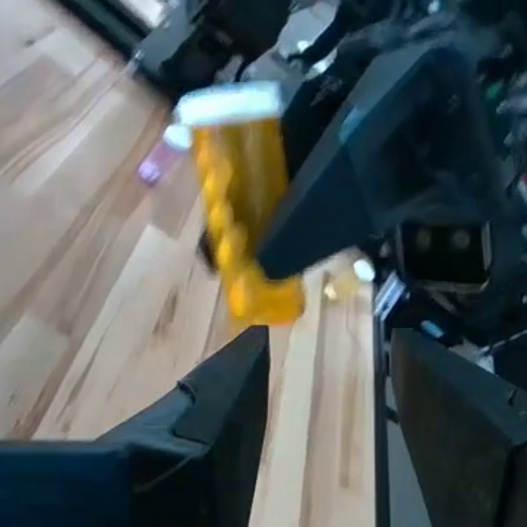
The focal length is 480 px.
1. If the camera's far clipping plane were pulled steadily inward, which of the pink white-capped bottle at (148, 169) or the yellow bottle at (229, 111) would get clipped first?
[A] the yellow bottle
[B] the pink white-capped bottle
B
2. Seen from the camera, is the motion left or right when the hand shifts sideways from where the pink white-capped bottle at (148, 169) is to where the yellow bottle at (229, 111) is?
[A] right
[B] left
A
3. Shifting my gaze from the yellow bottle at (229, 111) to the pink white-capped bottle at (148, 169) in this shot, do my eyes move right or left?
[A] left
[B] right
A
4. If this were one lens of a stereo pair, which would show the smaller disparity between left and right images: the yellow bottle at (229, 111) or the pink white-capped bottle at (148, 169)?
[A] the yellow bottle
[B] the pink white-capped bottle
B
